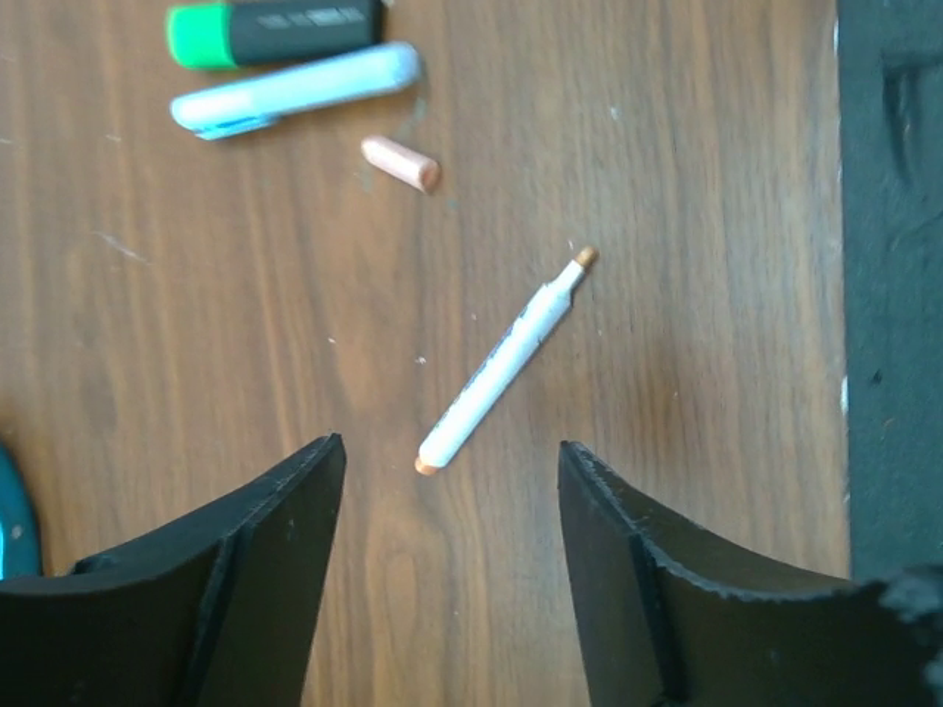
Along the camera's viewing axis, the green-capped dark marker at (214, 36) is 253mm out.
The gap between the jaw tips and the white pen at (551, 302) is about 92mm.
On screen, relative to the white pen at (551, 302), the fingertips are lower.
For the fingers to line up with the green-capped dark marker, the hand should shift 109mm left.
